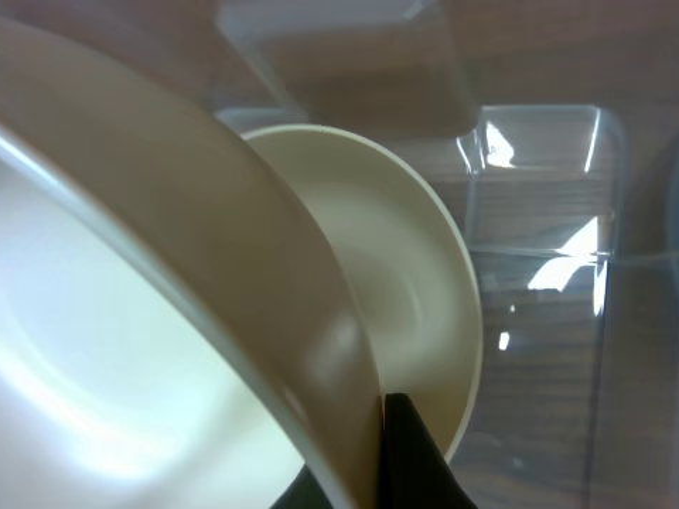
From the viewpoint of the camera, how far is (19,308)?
134 millimetres

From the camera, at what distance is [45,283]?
0.429 feet

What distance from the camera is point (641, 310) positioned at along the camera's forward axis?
0.658 feet

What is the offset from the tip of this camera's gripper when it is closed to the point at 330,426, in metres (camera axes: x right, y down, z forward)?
(-0.008, -0.010, -0.028)

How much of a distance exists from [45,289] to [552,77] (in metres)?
0.235

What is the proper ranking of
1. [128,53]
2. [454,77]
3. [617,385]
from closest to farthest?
[617,385] < [454,77] < [128,53]

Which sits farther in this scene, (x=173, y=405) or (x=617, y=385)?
(x=617, y=385)

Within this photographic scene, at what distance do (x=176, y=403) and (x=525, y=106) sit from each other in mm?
207

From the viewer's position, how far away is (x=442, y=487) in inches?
2.27

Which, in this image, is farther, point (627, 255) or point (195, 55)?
point (195, 55)

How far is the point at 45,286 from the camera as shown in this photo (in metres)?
0.131

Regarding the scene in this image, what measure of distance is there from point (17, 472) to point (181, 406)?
0.052m

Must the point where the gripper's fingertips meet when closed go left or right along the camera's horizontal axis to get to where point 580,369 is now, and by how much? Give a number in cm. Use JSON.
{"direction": "right", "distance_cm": 10.6}

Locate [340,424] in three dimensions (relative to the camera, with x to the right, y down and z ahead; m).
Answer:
(0.000, 0.026, 0.069)

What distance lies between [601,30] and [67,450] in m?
0.287

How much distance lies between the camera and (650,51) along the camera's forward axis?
21.3 cm

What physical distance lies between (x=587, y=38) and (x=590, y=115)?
43 millimetres

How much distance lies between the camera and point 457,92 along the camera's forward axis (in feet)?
0.795

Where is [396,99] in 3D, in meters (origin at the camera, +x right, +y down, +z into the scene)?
(0.032, -0.086, 0.254)

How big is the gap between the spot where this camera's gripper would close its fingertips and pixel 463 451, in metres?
0.152

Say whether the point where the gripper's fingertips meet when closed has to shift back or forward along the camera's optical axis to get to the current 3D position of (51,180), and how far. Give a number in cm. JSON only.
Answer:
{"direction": "back", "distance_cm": 4.1}

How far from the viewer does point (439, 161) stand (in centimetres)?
24.1

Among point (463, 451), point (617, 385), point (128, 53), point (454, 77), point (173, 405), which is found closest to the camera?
point (173, 405)

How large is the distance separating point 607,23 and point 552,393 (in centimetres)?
18.8

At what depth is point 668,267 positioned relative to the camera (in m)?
0.199

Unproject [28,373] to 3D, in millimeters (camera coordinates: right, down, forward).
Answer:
(-90, 35, 140)

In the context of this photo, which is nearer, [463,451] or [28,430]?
[28,430]
